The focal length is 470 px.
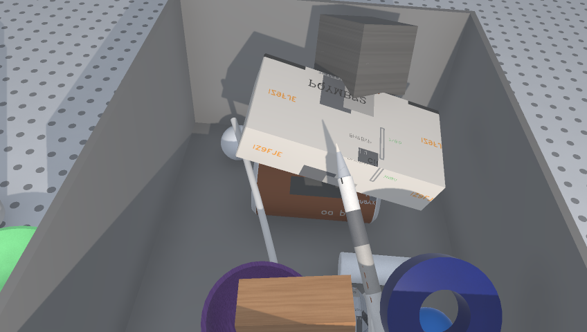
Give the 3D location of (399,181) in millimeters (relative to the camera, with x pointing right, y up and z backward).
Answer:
(85, -13, -374)

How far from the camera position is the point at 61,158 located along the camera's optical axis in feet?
1.73

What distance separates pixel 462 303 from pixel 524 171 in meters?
0.10

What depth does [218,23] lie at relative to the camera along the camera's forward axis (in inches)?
19.03

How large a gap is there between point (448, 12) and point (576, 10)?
0.57m

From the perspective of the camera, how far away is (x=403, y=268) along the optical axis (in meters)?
0.29

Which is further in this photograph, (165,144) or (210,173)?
(210,173)

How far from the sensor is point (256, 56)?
1.667ft

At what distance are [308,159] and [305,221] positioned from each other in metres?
0.12

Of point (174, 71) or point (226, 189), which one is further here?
point (226, 189)

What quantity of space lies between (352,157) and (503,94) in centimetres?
13.0

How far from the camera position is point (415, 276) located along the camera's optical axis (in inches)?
11.20

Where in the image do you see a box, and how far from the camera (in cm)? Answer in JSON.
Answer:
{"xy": [361, 127], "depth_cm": 38.3}

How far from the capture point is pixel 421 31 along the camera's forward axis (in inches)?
18.74

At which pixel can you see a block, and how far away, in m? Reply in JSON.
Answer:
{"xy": [295, 304], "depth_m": 0.257}

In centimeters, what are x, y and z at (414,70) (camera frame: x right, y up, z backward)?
(13.2, 10.4, -50.9)

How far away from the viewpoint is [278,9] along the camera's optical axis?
0.47 m

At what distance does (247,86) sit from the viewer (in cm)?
53.6
